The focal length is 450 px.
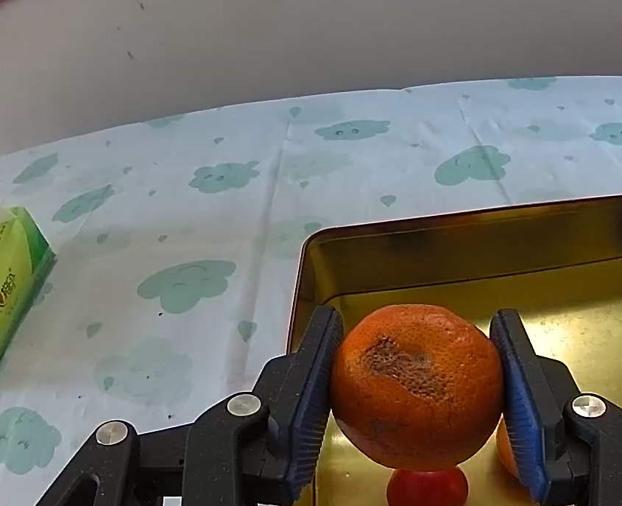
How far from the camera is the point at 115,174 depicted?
430mm

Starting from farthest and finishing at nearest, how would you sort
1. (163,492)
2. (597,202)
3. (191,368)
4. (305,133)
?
(305,133) > (191,368) > (597,202) > (163,492)

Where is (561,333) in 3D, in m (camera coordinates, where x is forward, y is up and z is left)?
(0.204, -0.044, -0.125)

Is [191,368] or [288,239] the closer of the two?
[191,368]

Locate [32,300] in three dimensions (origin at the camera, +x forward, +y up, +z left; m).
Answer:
(0.307, -0.042, 0.222)

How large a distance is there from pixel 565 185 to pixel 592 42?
1.212ft

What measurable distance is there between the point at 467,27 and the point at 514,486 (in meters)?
0.541

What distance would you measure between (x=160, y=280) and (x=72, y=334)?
75mm

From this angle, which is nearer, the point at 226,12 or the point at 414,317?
the point at 414,317

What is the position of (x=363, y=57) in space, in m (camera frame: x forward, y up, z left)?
(0.555, 0.257, -0.063)

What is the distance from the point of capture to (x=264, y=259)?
0.967 ft

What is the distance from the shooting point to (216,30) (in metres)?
0.553

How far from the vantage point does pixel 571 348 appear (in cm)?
19.6

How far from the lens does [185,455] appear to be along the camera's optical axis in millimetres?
80

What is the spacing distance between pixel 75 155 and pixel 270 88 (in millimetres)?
281

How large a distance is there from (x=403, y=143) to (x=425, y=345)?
30.3 cm

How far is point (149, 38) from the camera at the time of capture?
22.39 inches

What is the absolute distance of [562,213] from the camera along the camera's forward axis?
207 mm

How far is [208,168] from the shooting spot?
0.401 metres

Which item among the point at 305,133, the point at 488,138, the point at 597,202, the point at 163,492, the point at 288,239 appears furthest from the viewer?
the point at 305,133

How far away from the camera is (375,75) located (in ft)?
1.870

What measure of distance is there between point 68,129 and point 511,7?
0.716 meters

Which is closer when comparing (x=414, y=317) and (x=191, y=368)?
(x=414, y=317)
